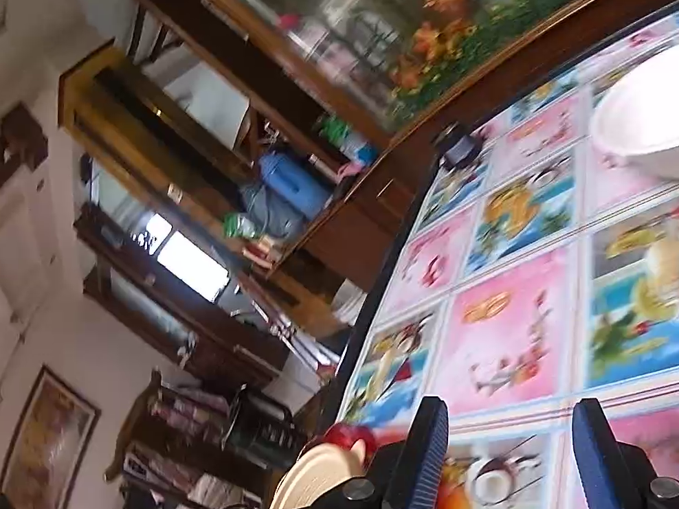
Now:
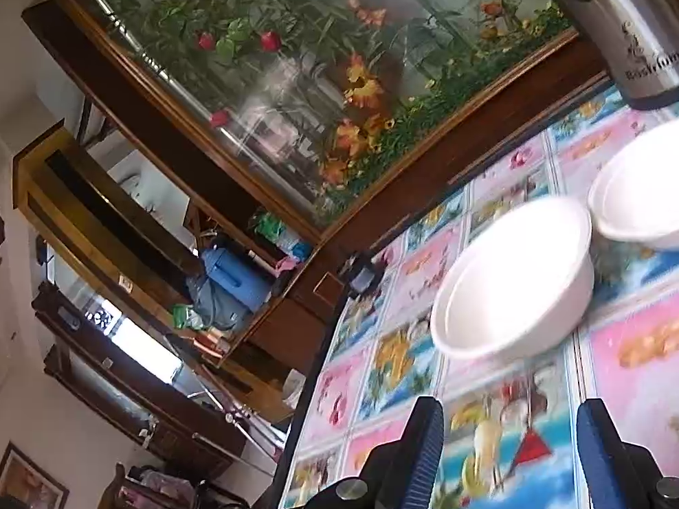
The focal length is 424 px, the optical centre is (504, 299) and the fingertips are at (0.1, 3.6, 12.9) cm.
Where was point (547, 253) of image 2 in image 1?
out of view
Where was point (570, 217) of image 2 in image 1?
out of view
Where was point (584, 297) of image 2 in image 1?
out of view
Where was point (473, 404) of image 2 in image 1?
[637, 229]
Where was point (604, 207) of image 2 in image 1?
out of view
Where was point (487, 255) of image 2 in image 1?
[648, 82]
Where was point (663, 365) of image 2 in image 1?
out of view
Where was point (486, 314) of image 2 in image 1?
[660, 123]
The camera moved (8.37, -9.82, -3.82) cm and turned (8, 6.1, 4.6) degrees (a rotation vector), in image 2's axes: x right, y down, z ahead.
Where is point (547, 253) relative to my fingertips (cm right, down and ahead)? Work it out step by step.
Match in image 1: out of view, so can't triangulate
Depth by eye ≈ 35.2 cm
Right of the camera = (x - centre x) · depth / focal length = (547 - 504) · 35.2 / 424 = 3.6 cm
Down from the camera = (y - centre y) · depth / focal length = (253 - 299) · 35.2 / 424 = -3.8 cm
Offset = (right, down, depth) - fingertips = (3.6, -3.8, 35.2) - (0.1, 3.6, 12.9) = (3.5, -7.4, 22.3) cm
If I closed now, would that point be between the fingertips? no
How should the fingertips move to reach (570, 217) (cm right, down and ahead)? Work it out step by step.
Match in image 1: out of view, so can't triangulate
Depth by eye ≈ 31.3 cm
Right of the camera ≈ 5.0 cm
Down from the camera ≈ -6.2 cm
Offset = (right, down, depth) - fingertips = (5.0, -6.2, 31.3) - (0.1, 3.6, 12.9) = (4.9, -9.8, 18.4) cm
If I closed now, would that point be between the fingertips? no
